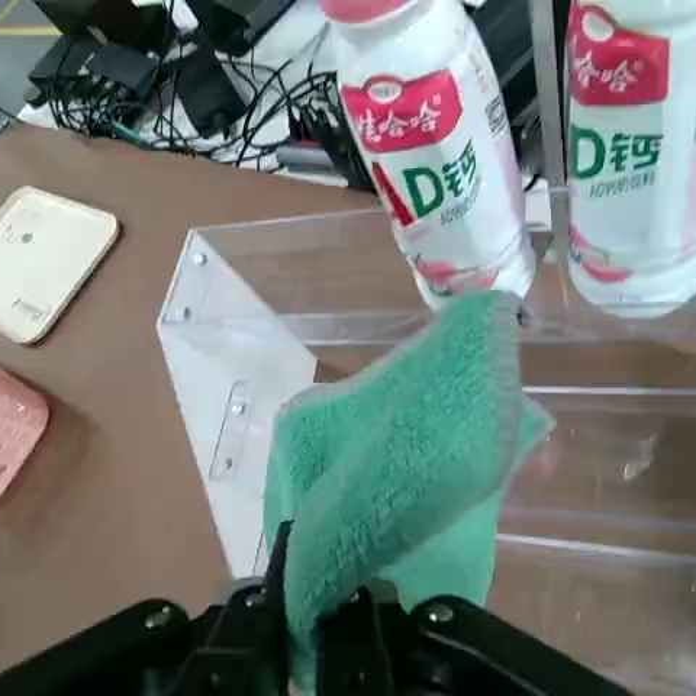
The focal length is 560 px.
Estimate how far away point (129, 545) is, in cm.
55.6
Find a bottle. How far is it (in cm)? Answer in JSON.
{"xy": [416, 79], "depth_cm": 18.5}
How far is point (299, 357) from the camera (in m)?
0.536
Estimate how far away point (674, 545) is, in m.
0.391
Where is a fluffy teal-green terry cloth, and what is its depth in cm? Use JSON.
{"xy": [395, 460], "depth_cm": 12.7}
